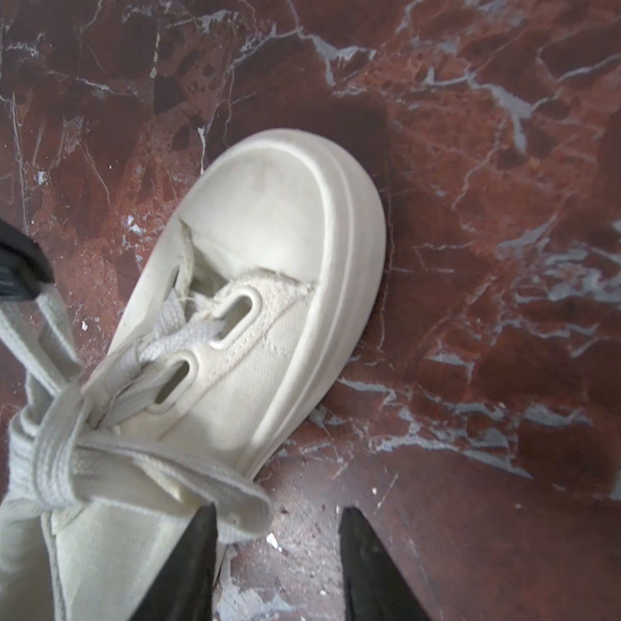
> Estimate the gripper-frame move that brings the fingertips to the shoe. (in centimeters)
Left by 0.4 centimetres, then up by 4.1 centimetres, then forward by 5.2 centimetres.
